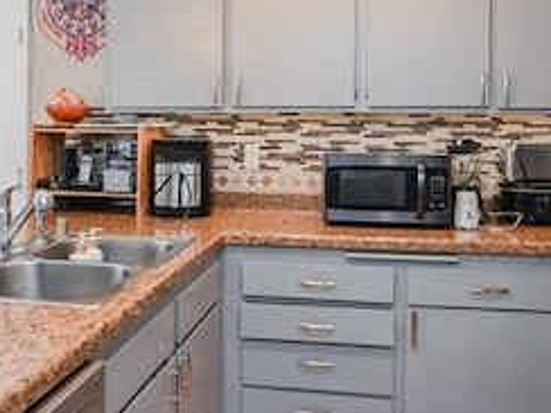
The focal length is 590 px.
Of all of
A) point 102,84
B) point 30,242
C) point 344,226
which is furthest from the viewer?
point 102,84

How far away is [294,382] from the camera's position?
2372mm

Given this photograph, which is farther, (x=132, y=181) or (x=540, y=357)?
(x=132, y=181)

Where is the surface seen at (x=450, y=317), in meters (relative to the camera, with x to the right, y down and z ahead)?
(0.64, 0.39, 2.24)

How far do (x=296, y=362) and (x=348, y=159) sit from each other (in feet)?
2.73

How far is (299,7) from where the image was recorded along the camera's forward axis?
2496mm

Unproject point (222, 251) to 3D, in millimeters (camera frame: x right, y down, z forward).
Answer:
(-209, 161, 2330)

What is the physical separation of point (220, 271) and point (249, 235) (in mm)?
179

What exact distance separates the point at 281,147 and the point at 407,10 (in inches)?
34.7

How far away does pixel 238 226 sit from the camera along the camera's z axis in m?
2.44

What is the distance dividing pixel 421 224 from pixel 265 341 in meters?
0.78

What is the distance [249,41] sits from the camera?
100 inches

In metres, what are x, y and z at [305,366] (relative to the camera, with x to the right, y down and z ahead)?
(0.11, 0.59, 2.35)

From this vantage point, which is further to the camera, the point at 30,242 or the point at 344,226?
the point at 344,226

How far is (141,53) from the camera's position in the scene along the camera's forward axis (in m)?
2.62

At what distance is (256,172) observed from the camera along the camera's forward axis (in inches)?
115

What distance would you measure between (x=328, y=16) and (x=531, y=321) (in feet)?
4.71

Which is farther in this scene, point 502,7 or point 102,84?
point 102,84

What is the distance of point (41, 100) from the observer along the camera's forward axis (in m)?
3.06

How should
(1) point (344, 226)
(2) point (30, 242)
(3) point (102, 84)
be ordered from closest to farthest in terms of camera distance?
(2) point (30, 242) < (1) point (344, 226) < (3) point (102, 84)

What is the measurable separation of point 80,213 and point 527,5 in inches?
86.6

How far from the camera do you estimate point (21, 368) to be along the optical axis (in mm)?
1006

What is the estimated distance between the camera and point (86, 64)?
9.79ft
